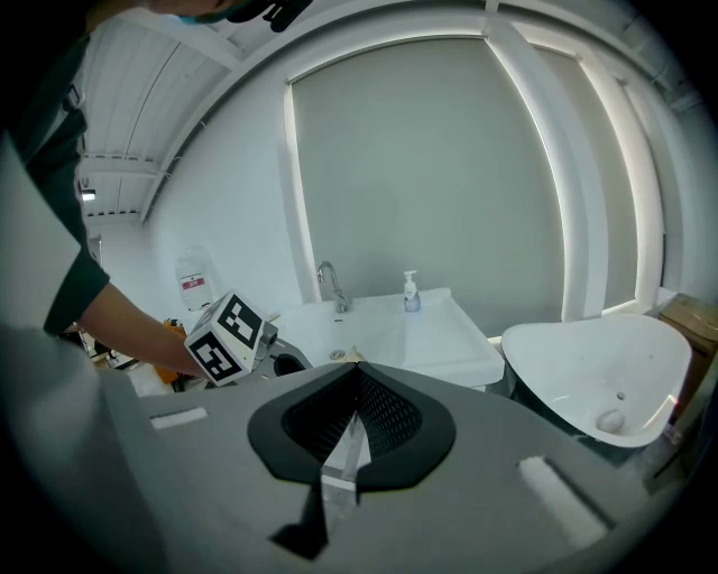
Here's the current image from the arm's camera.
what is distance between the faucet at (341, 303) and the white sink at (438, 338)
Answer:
46.9 cm
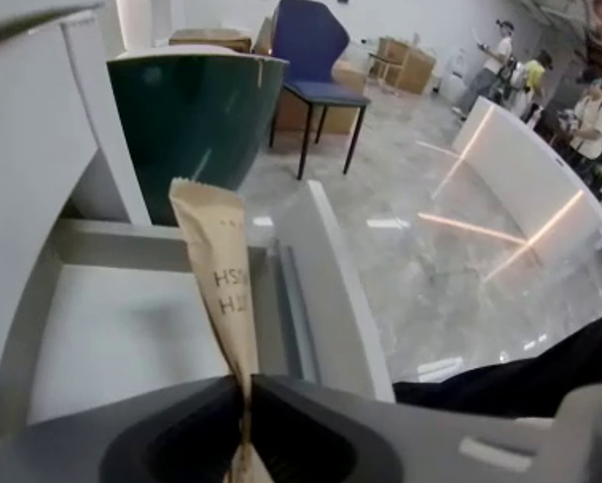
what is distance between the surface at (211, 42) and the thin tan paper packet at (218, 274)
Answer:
160.1 cm
